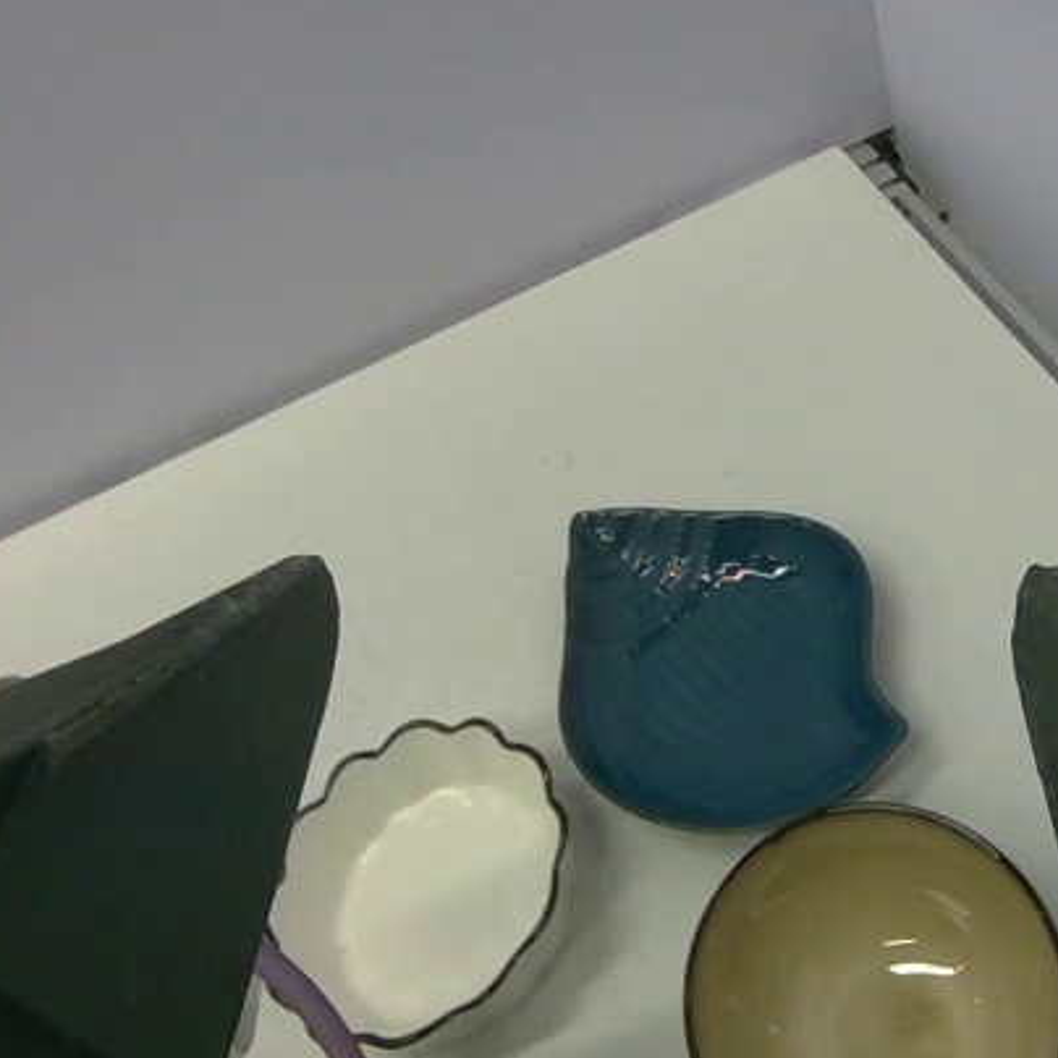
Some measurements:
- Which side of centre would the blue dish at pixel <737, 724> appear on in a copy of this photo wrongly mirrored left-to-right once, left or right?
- left
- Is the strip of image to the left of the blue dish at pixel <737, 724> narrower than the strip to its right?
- no
